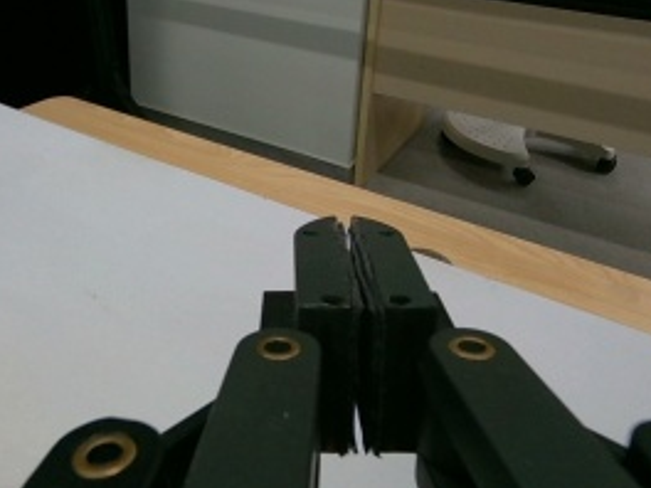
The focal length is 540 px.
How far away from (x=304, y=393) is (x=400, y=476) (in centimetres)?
23.7

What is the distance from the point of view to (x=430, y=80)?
1413mm

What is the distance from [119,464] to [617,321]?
420 millimetres

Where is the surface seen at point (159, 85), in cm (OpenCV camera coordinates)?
(-56.9, -54.4, 178.5)

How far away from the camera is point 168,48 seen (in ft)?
5.558

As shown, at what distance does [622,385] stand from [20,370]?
1.175ft

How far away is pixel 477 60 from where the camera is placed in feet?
4.389

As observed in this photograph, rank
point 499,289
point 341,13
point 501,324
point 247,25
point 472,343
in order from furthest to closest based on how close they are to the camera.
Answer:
1. point 247,25
2. point 341,13
3. point 499,289
4. point 501,324
5. point 472,343

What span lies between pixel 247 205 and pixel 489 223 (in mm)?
1231

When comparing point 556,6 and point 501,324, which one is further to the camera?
point 556,6

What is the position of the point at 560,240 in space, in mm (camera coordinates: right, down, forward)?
(653, -11, 1526)

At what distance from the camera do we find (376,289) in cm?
8.4

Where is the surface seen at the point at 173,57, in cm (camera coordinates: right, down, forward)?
(-49.6, -60.8, 170.5)

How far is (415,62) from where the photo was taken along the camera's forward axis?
4.623 feet

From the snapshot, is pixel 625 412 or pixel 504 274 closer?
pixel 625 412

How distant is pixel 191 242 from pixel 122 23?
114.4cm

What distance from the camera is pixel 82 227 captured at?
1.403ft

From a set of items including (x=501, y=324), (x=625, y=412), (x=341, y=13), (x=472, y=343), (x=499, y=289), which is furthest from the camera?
(x=341, y=13)

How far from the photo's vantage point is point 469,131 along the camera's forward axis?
182.6cm

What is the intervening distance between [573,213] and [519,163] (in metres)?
0.230

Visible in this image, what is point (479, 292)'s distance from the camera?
392 millimetres

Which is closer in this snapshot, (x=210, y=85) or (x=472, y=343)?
(x=472, y=343)

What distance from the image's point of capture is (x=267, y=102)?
1.626 m
